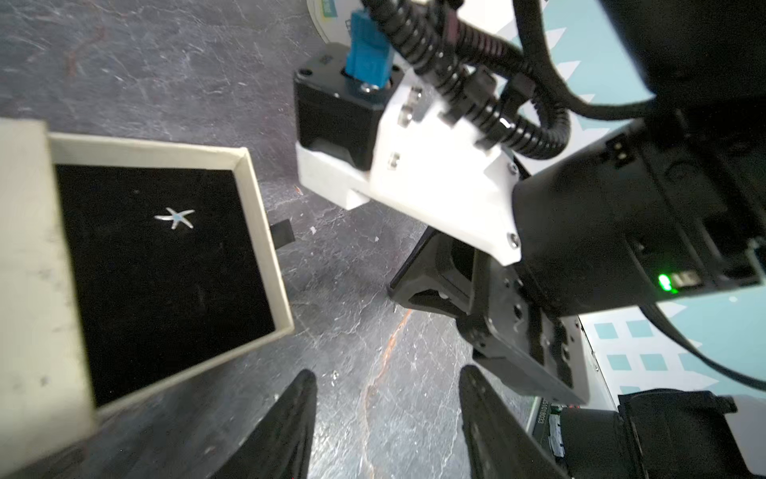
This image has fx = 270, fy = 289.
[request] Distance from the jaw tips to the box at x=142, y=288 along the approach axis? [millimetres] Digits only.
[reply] 8
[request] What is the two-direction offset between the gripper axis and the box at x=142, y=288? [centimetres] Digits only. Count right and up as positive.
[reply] (-8.0, 3.3)
